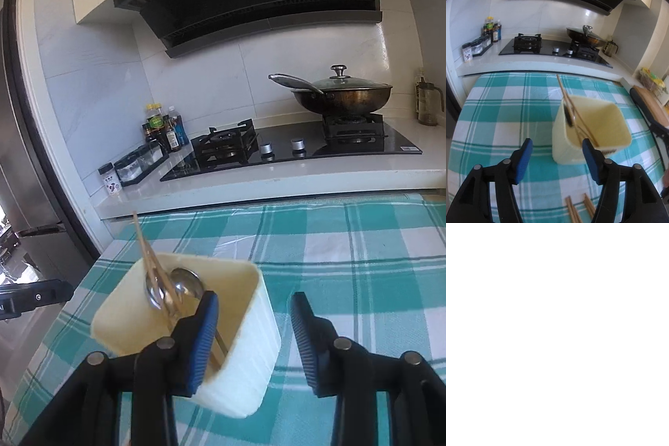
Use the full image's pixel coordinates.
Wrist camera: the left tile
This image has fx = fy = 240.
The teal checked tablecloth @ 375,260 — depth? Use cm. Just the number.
31.3
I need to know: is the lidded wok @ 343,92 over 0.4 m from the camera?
Yes
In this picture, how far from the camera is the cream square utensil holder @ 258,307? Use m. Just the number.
0.186
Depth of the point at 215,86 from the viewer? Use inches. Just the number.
37.5
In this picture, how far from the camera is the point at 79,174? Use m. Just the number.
0.698
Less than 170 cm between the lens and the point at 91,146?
Yes
